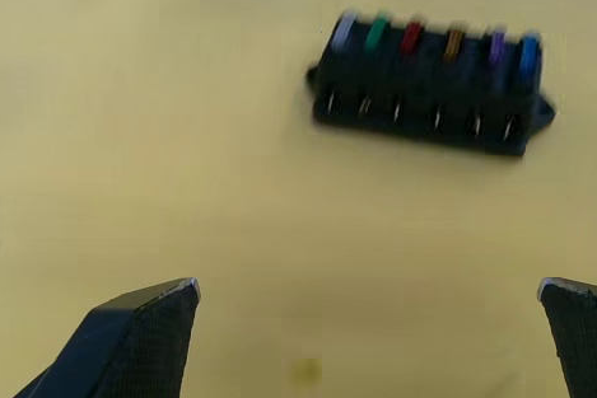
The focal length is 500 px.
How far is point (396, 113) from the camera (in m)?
0.217
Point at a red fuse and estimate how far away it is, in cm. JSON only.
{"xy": [414, 31], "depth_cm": 21.2}
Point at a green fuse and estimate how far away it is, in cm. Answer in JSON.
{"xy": [371, 43], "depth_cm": 21.2}
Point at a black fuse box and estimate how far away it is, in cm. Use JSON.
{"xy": [456, 88], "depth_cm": 20.6}
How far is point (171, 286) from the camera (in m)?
0.092
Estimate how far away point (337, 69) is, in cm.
21.3
